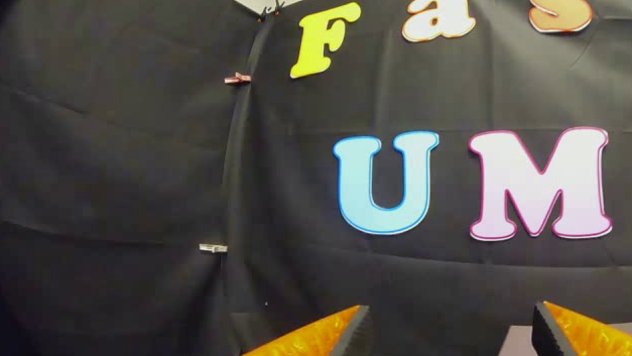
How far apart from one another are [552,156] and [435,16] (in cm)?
58.3

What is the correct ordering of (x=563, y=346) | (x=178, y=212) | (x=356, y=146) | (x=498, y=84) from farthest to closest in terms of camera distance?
(x=178, y=212) → (x=356, y=146) → (x=498, y=84) → (x=563, y=346)

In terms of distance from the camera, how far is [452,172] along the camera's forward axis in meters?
0.726

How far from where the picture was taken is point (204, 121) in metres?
1.149

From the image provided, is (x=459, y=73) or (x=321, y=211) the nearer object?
(x=459, y=73)

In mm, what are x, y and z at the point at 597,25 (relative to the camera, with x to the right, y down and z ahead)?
(663, -472, 526)

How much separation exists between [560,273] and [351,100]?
0.768 meters

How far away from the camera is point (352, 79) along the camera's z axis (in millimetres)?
959

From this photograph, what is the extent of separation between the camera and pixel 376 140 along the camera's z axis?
0.863 meters

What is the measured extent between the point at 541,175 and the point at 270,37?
1190 millimetres

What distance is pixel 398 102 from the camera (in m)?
0.848

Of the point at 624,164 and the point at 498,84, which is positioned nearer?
the point at 624,164

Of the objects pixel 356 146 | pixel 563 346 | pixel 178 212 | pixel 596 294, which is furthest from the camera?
pixel 178 212

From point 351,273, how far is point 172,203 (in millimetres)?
625

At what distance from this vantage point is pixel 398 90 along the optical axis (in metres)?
0.854

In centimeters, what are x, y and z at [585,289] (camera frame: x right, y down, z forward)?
(53.7, 29.1, 48.8)

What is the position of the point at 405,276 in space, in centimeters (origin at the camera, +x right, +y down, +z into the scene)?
(20.3, 27.7, 75.2)

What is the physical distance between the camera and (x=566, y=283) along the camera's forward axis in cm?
51.7

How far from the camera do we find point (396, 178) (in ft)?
2.669

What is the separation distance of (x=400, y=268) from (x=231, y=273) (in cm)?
63.3

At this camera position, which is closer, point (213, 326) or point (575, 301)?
point (575, 301)

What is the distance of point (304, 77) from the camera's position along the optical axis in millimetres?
1089

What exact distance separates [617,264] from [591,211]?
156mm
